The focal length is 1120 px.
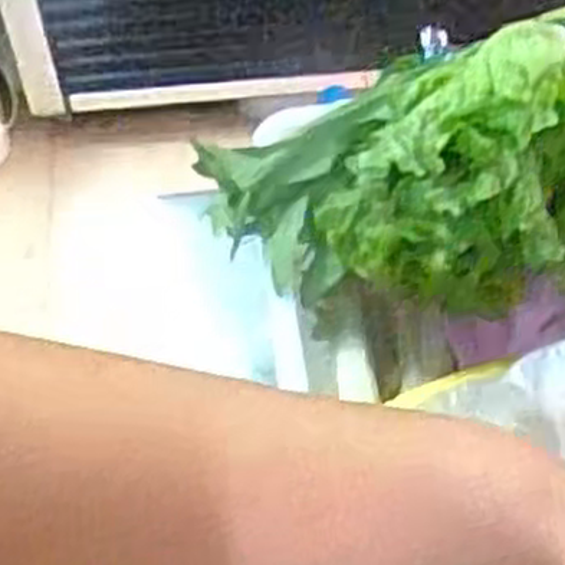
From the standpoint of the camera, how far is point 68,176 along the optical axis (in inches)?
81.32

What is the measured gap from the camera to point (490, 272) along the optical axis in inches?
24.10

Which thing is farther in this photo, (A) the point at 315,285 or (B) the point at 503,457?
(A) the point at 315,285

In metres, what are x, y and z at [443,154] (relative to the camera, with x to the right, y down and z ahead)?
(0.086, -0.068, 0.599)

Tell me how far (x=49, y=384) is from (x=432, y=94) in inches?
15.63

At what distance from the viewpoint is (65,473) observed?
12.24 inches

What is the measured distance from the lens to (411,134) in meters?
0.62

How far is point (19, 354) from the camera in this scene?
32.5 cm

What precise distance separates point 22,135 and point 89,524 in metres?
1.77

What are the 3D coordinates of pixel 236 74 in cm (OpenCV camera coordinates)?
(-7.6, -35.4, 197.8)

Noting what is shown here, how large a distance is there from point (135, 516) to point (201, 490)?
2.1cm

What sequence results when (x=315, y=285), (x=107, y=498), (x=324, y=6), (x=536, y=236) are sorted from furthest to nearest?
(x=324, y=6)
(x=315, y=285)
(x=536, y=236)
(x=107, y=498)

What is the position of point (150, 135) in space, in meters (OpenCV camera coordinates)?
(-0.232, -0.256, 2.041)

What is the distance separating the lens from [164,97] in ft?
6.54

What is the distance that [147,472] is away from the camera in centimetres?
31.3

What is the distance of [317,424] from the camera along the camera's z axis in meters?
0.32

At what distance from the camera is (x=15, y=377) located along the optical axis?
1.041ft

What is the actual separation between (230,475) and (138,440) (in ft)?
0.09

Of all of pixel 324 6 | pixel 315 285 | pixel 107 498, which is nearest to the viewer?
pixel 107 498

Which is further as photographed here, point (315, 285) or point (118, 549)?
point (315, 285)

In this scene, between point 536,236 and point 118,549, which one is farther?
point 536,236

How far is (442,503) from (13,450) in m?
0.12

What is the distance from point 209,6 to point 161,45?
0.345ft
